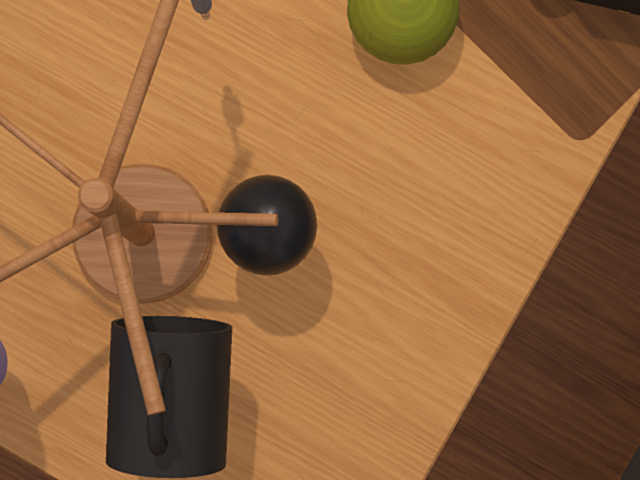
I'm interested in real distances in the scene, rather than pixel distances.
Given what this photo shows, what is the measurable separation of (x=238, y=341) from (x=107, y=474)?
0.13 meters

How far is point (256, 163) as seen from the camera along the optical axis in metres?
1.06

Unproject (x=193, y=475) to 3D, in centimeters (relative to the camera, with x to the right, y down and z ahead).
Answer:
(-7.8, 14.5, 90.3)

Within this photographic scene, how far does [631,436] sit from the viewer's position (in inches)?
73.44

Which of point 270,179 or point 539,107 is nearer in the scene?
point 270,179

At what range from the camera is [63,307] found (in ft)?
3.45

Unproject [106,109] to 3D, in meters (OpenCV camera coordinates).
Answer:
(-0.155, -0.095, 1.064)

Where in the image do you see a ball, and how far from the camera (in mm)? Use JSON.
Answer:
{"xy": [269, 240], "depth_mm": 936}

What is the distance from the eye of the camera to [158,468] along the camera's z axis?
896 mm

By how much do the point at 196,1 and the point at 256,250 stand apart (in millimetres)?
162

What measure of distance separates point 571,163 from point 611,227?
2.804 ft

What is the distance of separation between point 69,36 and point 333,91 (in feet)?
0.65

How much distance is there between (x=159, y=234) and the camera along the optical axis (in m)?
1.04

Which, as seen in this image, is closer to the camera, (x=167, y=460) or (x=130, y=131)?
(x=130, y=131)

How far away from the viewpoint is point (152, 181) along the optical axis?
41.14 inches

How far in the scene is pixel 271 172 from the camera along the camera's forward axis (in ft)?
3.48

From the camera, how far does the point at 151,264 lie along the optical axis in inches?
40.92

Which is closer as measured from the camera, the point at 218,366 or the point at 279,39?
the point at 218,366
